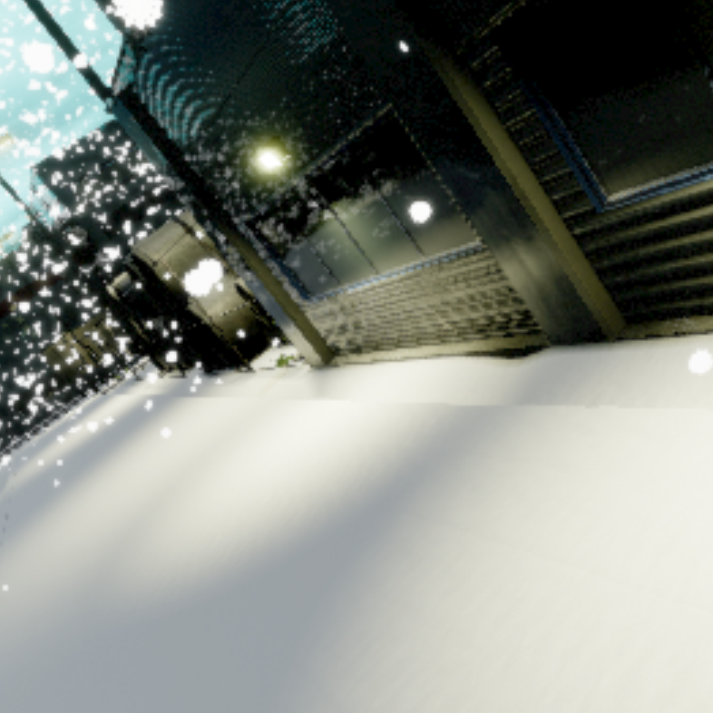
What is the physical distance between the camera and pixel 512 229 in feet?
23.5

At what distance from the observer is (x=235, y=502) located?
999cm

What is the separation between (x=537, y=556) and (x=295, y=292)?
9975mm

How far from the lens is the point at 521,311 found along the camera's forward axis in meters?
8.46

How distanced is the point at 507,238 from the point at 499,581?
11.7ft

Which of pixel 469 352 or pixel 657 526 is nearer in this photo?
pixel 657 526

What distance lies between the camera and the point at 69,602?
1094 centimetres

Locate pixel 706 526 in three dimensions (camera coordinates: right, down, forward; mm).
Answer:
(1589, 776, 3699)

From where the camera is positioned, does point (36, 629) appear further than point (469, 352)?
Yes

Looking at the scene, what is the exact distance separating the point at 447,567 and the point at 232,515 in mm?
4792

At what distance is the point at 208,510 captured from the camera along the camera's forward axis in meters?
10.5

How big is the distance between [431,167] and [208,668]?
4644mm

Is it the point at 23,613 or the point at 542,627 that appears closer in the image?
the point at 542,627

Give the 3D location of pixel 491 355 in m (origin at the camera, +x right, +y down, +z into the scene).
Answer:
(1.46, 0.00, 9.12)

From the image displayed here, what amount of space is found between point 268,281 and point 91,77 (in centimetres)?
507

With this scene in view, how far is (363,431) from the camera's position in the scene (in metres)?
9.07

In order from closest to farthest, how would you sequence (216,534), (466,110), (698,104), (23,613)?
1. (698,104)
2. (466,110)
3. (216,534)
4. (23,613)

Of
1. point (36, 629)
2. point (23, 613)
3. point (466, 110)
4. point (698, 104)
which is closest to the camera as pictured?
point (698, 104)

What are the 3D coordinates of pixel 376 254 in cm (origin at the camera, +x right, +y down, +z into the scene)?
(32, -121, 1082)

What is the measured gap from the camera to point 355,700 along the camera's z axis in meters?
4.50

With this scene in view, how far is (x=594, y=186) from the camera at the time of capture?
6.37 metres

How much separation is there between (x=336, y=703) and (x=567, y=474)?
6.06ft

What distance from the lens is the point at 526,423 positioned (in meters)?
6.27
